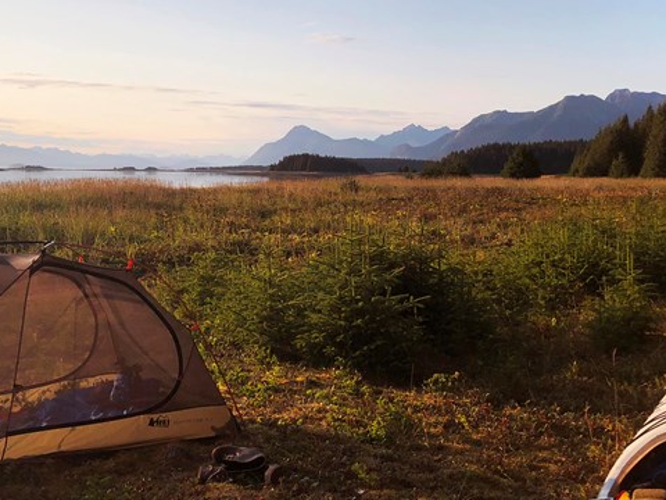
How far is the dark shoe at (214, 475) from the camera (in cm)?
414.1
